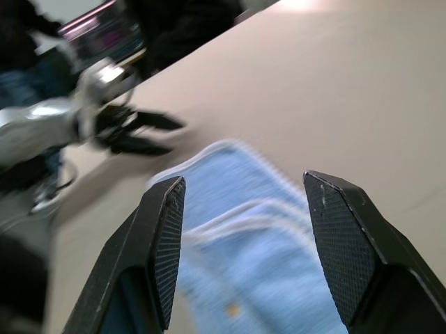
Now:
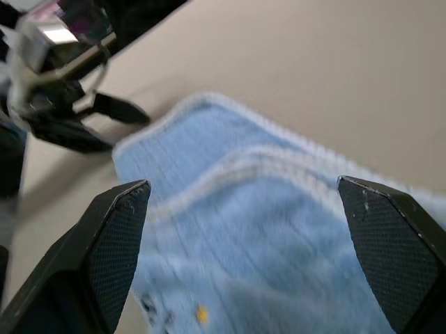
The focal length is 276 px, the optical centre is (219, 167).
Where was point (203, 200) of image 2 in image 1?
[225, 236]
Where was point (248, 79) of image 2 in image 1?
[267, 132]
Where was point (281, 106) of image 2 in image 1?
[293, 163]
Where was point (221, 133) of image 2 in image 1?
[241, 180]
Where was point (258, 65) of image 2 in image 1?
[276, 120]
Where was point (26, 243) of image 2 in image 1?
[66, 249]
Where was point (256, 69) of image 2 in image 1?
[274, 124]
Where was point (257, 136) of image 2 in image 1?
[271, 187]
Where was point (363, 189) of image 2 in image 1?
on the gripper
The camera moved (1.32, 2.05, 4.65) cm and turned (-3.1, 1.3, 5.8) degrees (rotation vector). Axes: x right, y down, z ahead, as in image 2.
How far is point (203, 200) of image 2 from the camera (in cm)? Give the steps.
Match in image 1: (225, 236)
Lens distortion: small
With the camera's turn undone = (225, 236) rotated by (3.1, -1.3, -5.8) degrees = (225, 220)
Disparity in x = 225 - 203 = 22 px
Pixels from centre = 225 - 219 = 6 px
Depth = (focal length × move right - pixels from centre × move ahead) / disparity = (276 × 1.32 - 6 × 4.65) / 22 = (364.32 - 27.9) / 22 = 336.42 / 22 = 15.3 cm
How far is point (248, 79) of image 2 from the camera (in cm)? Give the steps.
Match in image 1: (267, 132)
Lens distortion: small
With the camera's turn undone = (267, 132) rotated by (3.1, -1.3, -5.8) degrees = (256, 112)
Disparity in y = 112 - 79 = 33 px
Pixels from centre = 112 - 167 = -55 px
Depth = (focal length × move down - pixels from centre × move ahead) / disparity = (276 × 2.05 - (-55) × 4.65) / 33 = (565.8 - (-255.75)) / 33 = 821.55 / 33 = 24.9 cm
